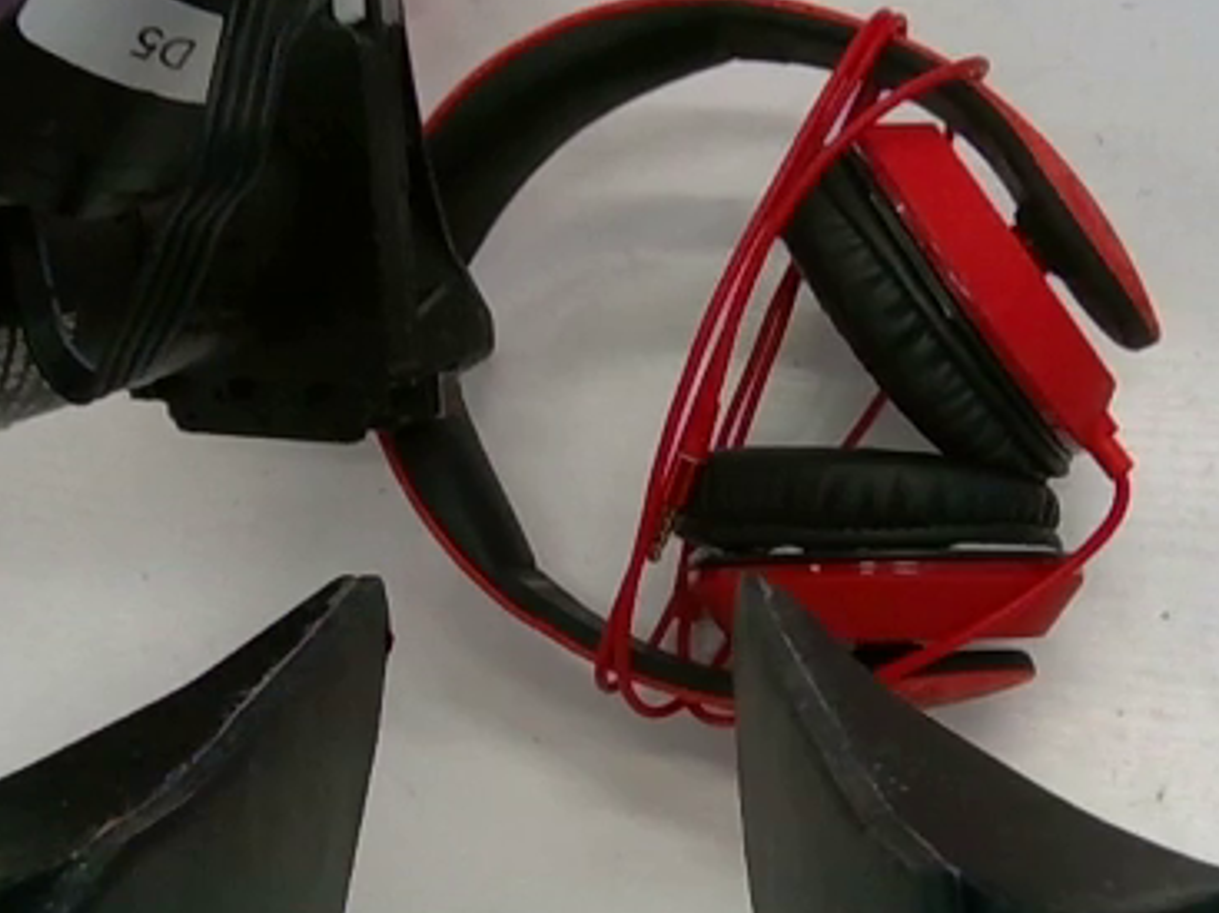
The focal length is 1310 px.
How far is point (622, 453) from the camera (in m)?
0.368
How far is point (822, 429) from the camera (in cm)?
35.8
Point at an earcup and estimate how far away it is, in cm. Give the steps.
Pixel: (758, 499)
Endpoints: (689, 501), (1054, 501)
Span in the image = 1054 - 689 = 365 px
Actual span ≈ 7.5 cm
Distance from the camera = focal length · actual span / span in the image = 1310 · 7.5 / 365 = 26.9 cm
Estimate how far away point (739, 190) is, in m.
0.391
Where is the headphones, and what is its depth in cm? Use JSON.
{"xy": [928, 552], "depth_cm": 26.8}
